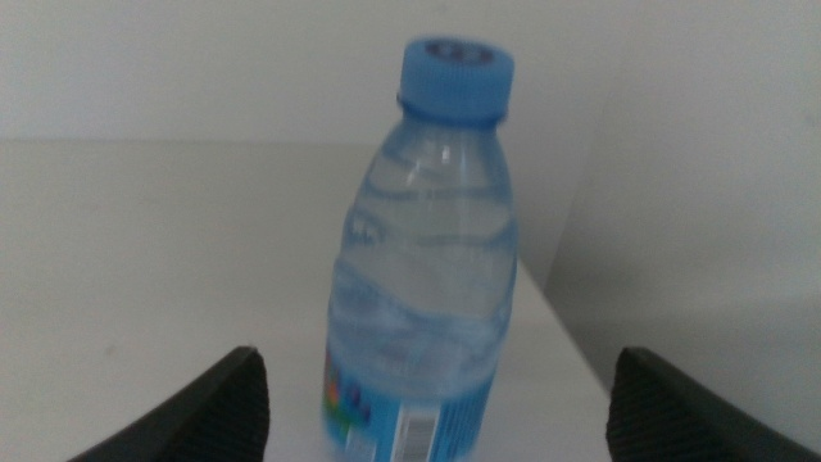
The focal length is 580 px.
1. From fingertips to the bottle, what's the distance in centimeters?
8.1
